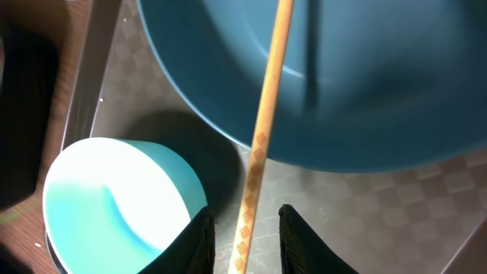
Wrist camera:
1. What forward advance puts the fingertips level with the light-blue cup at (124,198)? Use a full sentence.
Looking down the gripper's axis, the fingertips are behind the light-blue cup at (124,198) by 0.096 metres.
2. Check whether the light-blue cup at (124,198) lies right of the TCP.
nope
